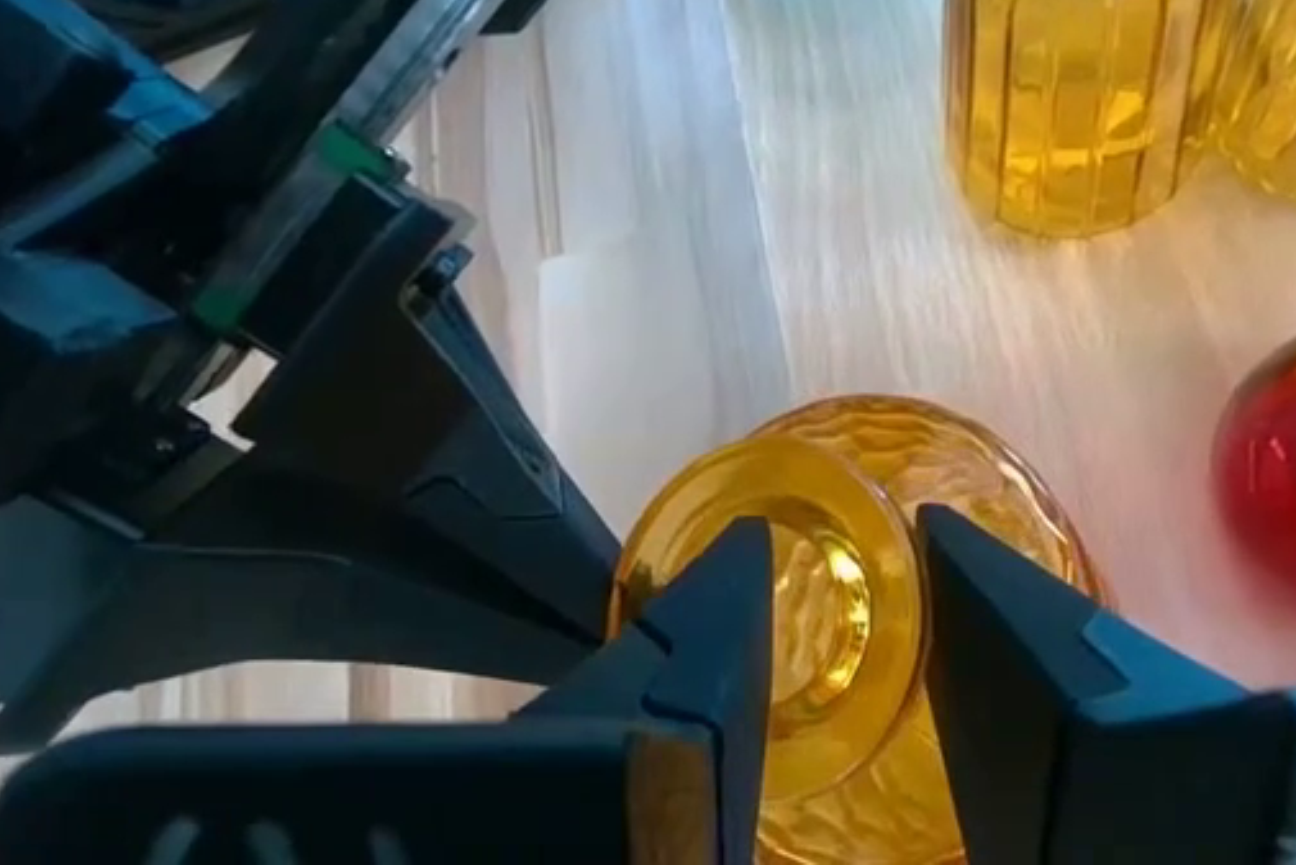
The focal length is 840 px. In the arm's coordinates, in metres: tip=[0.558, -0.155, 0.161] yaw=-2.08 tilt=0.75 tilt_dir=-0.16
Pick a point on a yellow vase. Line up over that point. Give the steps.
Yellow vase: pixel (855, 483)
Spot straight below the gripper: (843, 544)
Offset right in the image ≈ 0.004 m
Offset up in the image ≈ 0.005 m
Image right, in the arm's axes = (cos(yaw), sin(yaw)) = (cos(-2.08), sin(-2.08)) = (-0.487, -0.873)
Image up, in the arm's axes = (-sin(yaw), cos(yaw)) = (0.873, -0.487)
Move = offset right × image right + offset up × image up = 0.004 × (-0.487, -0.873) + 0.005 × (0.873, -0.487) = (0.002, -0.006) m
Target = tip + move = (0.558, -0.155) + (0.002, -0.006) = (0.560, -0.161) m
Distance to move = √(0.002² + (-0.006)²) = 0.006 m
Lined up before moving (within 0.02 m)? 0.006 < 0.02, so yes
